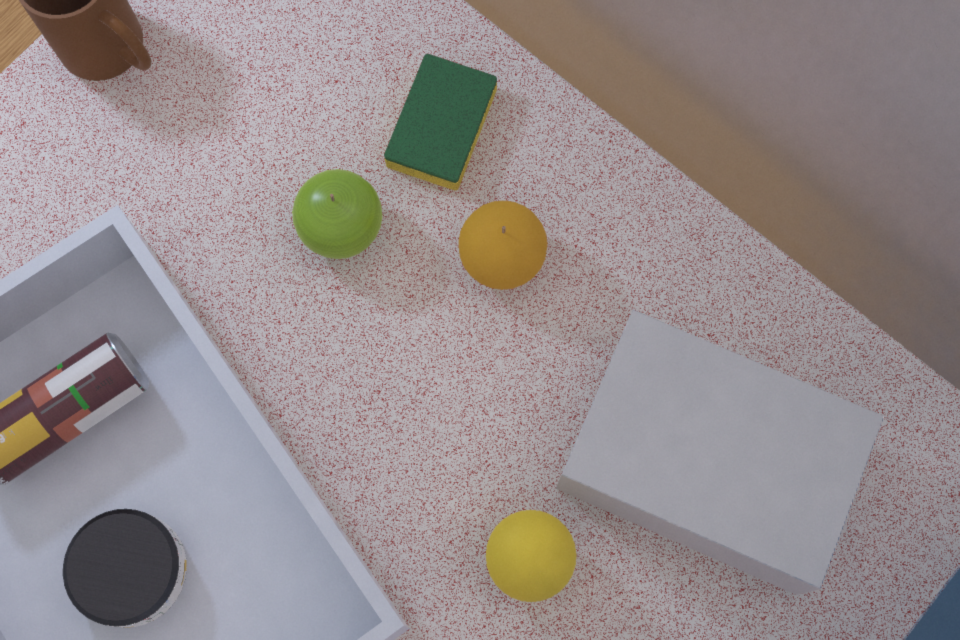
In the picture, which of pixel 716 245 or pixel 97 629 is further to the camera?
pixel 716 245

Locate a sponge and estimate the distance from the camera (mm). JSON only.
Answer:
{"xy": [441, 122], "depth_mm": 1053}

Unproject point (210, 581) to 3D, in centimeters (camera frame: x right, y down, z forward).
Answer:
(-20.3, 19.7, 98.0)

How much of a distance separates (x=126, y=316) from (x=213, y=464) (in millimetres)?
140

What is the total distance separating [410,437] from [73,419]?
9.96 inches

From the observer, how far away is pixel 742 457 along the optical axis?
3.060 feet

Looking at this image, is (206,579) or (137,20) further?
(137,20)

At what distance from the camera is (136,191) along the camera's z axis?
1064 millimetres

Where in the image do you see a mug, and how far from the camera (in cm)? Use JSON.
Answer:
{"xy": [91, 35], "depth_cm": 101.9}

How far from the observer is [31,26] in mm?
2030

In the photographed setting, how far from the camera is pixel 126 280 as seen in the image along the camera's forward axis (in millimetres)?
1041

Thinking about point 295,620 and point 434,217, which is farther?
point 434,217

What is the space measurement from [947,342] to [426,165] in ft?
1.495

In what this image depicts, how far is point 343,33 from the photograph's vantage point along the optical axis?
1.101 m

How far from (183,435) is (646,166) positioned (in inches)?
16.94

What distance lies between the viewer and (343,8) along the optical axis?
1.107m

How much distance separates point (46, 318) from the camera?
1.033 metres

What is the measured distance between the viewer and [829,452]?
93.4 centimetres

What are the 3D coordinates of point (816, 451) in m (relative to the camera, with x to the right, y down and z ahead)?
(0.242, 0.094, 0.934)
